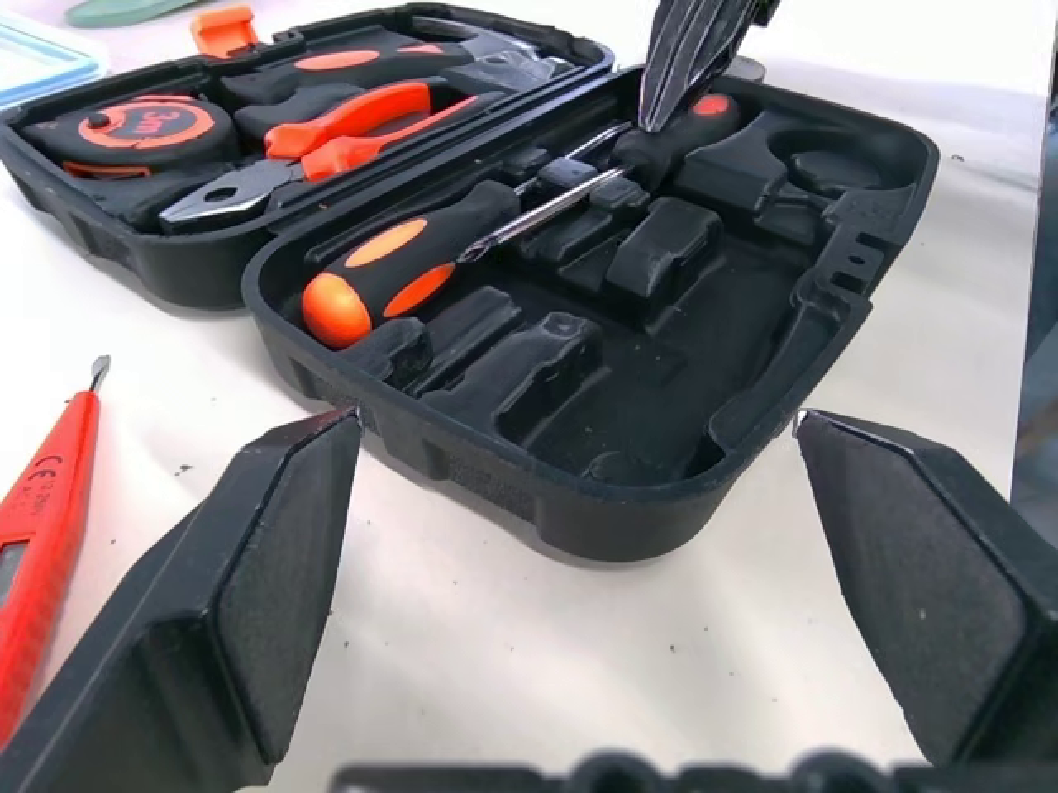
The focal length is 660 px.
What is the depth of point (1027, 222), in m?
0.256
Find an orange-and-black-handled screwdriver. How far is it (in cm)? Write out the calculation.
Location: (390, 273)
Opposite edges: (403, 223), (439, 286)
Span in the image = sqrt((439 - 403)**2 + (286 - 223)**2) = 73 px
Real span ~ 2.2 cm
Distance = focal length * real span / span in the image = 660 * 2.2 / 73 = 19.9 cm
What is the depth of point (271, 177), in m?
0.225
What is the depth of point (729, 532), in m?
0.147
